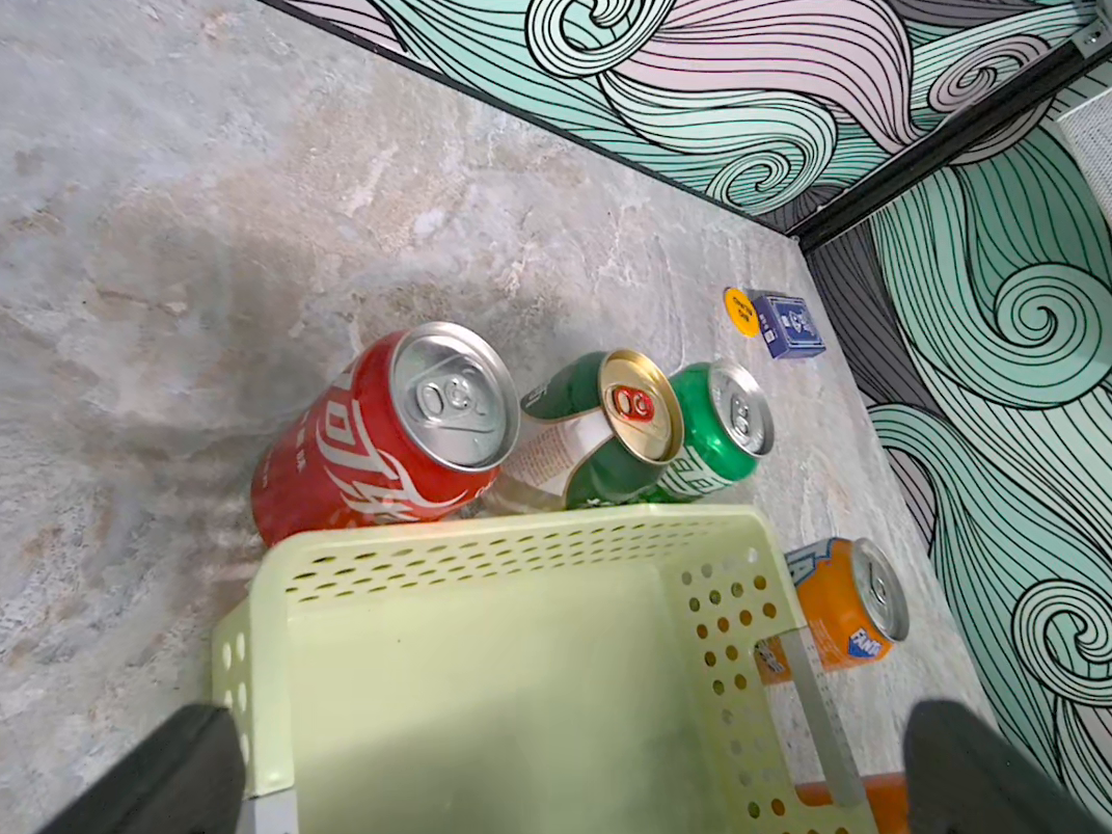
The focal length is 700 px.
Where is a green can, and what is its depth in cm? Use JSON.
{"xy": [731, 430], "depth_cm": 36.4}
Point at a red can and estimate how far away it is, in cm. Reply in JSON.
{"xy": [391, 452], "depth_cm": 23.1}
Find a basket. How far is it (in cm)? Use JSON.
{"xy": [495, 699], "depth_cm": 33.0}
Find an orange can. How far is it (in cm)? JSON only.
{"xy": [848, 586], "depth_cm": 37.7}
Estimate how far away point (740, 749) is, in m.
0.392
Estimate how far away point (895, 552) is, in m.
0.701
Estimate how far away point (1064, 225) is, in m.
0.739
